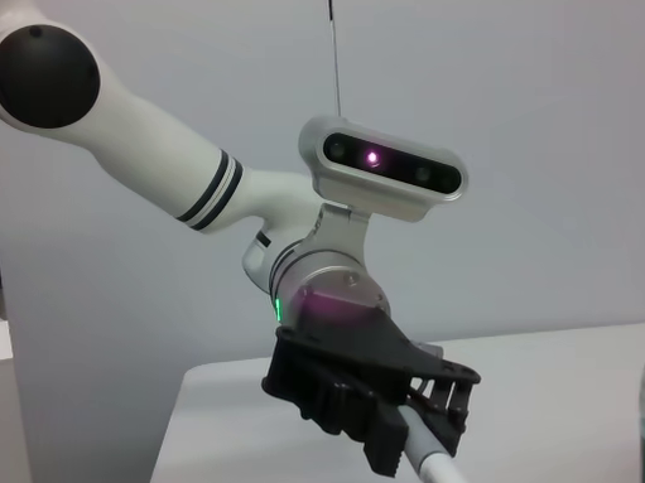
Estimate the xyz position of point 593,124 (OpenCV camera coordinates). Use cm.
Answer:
(31.2, -13.5, 87.3)

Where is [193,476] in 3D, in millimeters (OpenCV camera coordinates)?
(-102, 187, 617)

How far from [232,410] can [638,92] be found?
1.872 ft

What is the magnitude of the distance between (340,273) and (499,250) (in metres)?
0.464

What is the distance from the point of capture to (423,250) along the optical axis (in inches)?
35.23

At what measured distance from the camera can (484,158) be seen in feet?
2.873

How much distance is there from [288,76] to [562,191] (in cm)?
34.4

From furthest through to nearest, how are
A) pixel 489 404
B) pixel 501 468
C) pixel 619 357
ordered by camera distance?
pixel 619 357 → pixel 489 404 → pixel 501 468

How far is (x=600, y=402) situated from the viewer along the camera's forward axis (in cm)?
69.9

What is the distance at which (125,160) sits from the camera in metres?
0.492

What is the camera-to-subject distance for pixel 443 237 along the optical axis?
89.3 cm

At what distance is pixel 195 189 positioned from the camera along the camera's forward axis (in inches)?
20.25

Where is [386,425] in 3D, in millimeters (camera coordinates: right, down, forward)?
(31, 90, 374)

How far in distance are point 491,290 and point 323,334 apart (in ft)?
1.736

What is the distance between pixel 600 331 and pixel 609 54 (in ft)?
1.048

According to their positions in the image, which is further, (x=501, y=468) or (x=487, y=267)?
(x=487, y=267)

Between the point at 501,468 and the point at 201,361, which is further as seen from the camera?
the point at 201,361

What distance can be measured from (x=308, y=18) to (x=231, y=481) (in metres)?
0.492

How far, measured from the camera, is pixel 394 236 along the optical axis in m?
0.890

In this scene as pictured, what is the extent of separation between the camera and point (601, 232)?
900 mm

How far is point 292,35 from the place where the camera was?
837 millimetres

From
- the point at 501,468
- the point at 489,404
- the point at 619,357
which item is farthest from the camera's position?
the point at 619,357
